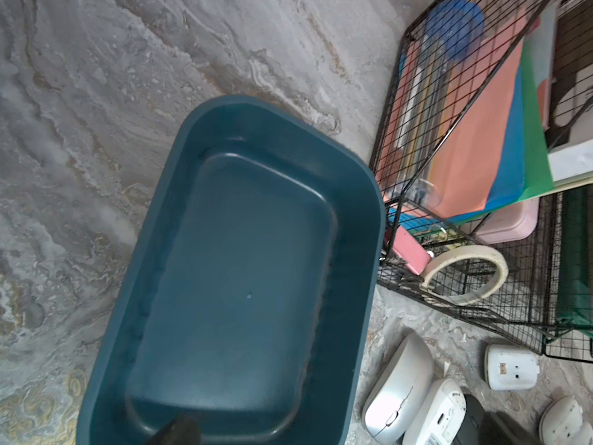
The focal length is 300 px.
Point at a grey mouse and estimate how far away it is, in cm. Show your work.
Pixel: (398, 392)
Edge pixels: (373, 436), (427, 347)
Size in pixels = √((427 − 373)² + (436 − 347)²) = 104 px
Physical size ≈ 10.5 cm
Distance = focal length × physical size ÷ size in pixels = 300 × 10.5 ÷ 104 = 30.3 cm
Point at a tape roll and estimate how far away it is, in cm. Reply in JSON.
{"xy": [476, 251], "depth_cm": 29.4}
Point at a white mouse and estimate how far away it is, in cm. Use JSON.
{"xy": [434, 427], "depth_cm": 31.2}
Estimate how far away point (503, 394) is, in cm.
42.5
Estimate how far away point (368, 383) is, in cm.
31.3
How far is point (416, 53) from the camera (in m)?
0.348
